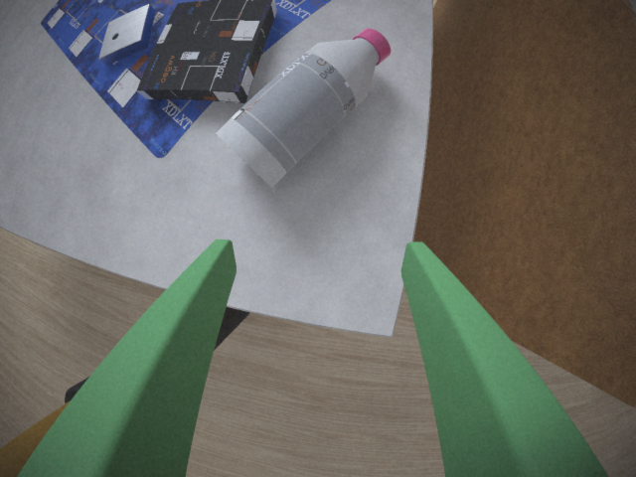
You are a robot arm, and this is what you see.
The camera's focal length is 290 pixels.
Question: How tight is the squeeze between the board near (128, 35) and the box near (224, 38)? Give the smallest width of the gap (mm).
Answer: 30

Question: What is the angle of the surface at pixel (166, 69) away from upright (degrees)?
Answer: 90

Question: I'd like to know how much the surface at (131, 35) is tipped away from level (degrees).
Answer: 0

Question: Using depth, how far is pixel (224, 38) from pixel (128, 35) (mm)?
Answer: 129

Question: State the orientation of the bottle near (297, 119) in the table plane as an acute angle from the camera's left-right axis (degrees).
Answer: 46

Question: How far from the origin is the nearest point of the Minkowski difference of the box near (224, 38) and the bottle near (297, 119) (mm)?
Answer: 20

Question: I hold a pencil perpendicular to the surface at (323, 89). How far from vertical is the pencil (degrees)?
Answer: 26

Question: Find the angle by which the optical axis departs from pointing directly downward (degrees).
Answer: 1

